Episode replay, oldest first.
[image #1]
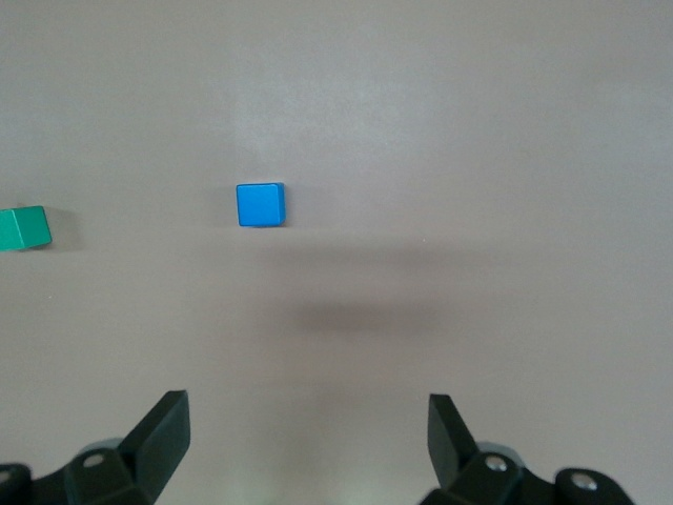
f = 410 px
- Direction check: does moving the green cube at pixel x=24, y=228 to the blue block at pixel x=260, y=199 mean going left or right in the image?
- right
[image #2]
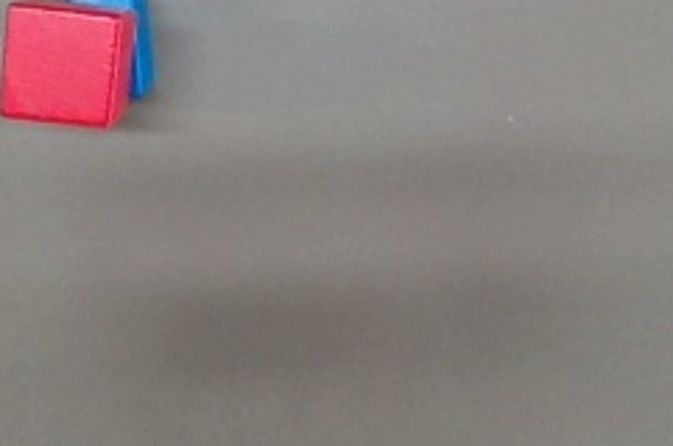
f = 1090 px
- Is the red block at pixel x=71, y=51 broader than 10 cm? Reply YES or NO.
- NO
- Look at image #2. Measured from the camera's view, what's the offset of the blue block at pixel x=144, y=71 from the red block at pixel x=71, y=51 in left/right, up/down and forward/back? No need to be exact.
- right by 2 cm, down by 1 cm and forward by 6 cm
